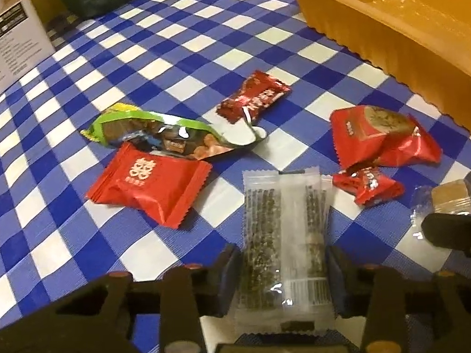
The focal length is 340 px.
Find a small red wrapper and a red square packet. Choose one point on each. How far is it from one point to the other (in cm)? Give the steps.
Small red wrapper: pixel (160, 185), depth ≈ 18.9 cm
Red square packet: pixel (373, 135), depth ≈ 19.8 cm
Difference across the image ≈ 12.7 cm
Depth difference = 19.8 − 18.9 = 0.9 cm
Total distance = √(difference across the image² + depth difference²) = √(12.7² + 0.9²) = 12.7 cm
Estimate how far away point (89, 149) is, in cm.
24.2
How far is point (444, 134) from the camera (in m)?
0.228
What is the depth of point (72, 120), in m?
0.270
